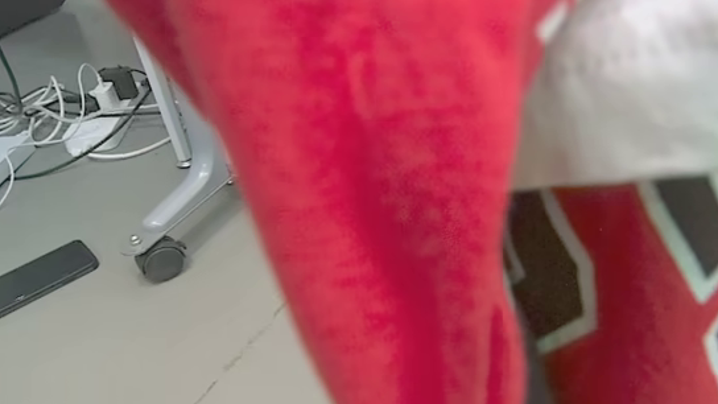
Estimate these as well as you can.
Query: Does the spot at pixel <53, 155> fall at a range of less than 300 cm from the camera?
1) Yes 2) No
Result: 1)
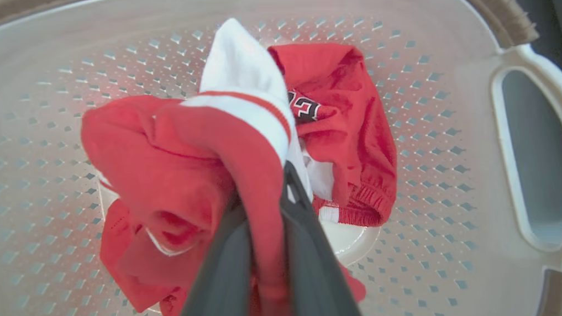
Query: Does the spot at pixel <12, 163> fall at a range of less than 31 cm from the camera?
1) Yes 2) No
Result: 1)
